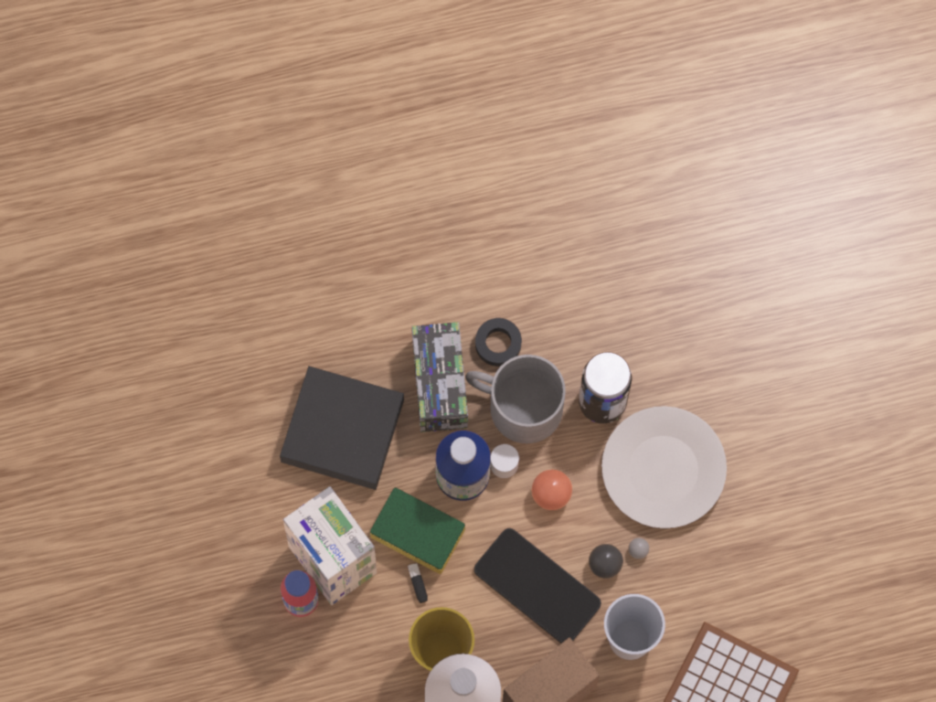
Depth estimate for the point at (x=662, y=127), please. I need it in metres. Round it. 4.5
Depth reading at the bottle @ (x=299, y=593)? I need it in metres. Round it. 4.2
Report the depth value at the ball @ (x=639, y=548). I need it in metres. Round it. 4.3
